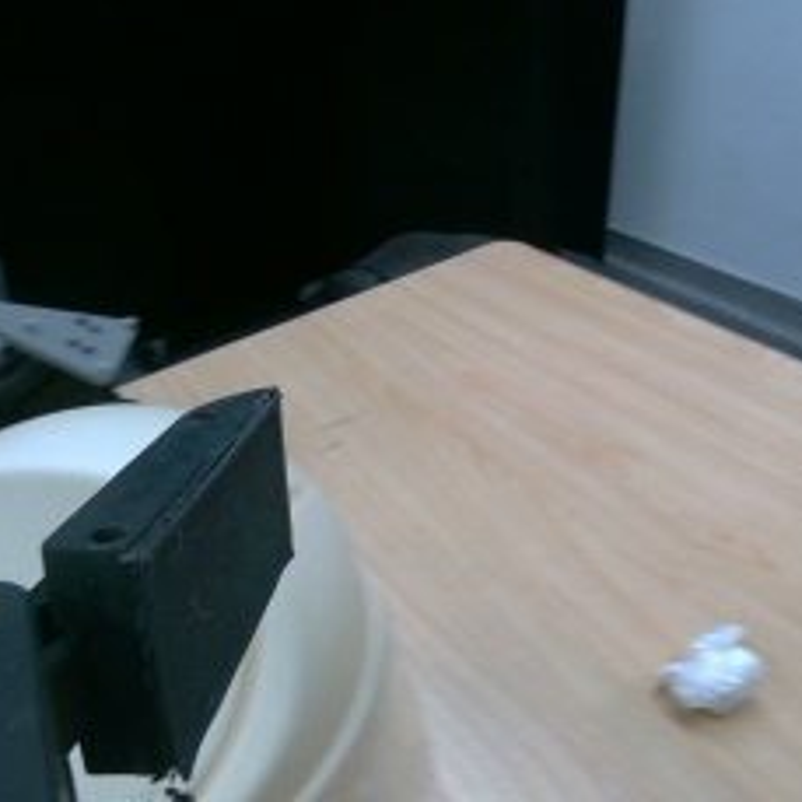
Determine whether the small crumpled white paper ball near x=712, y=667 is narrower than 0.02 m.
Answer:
nope
